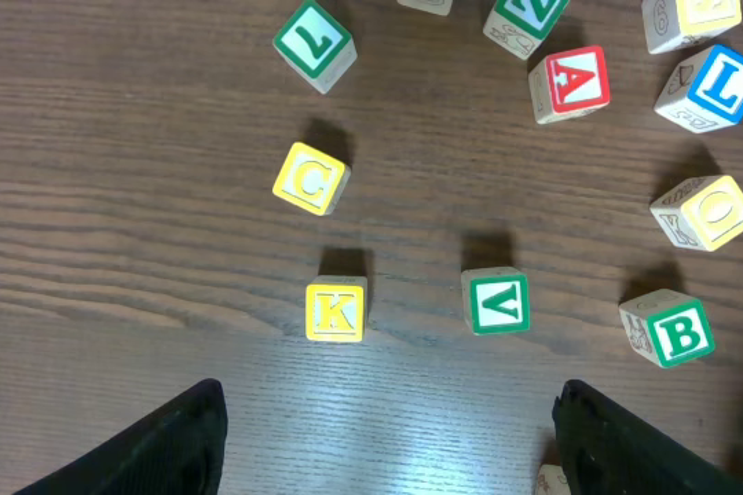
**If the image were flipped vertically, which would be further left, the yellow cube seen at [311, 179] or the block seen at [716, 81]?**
The yellow cube.

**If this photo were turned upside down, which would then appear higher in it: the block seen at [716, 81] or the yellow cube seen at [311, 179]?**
The yellow cube.

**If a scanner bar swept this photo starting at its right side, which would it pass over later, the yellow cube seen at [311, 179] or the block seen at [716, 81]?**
The yellow cube.

